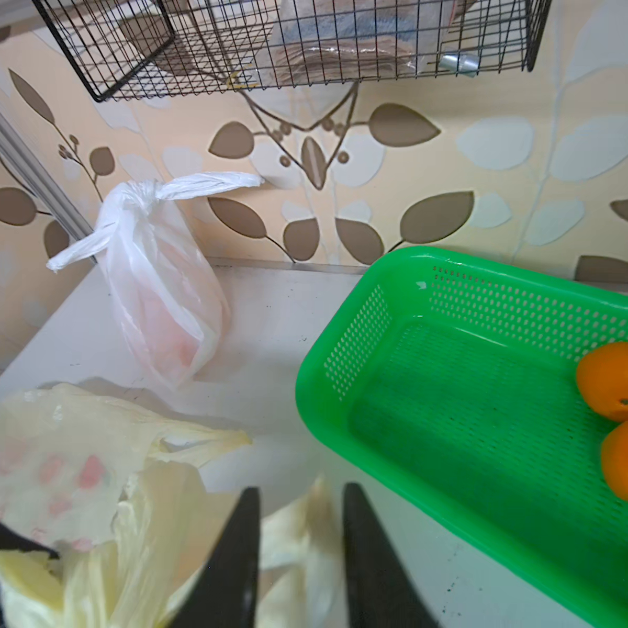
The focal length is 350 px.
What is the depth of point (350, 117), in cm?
44.1
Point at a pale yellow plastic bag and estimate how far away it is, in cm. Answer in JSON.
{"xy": [61, 443], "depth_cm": 51.8}
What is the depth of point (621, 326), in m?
0.346
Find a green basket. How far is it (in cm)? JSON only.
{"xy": [438, 393], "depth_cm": 42.8}
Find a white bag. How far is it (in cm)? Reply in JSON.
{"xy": [169, 304], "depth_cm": 46.1}
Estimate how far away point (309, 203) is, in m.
0.556
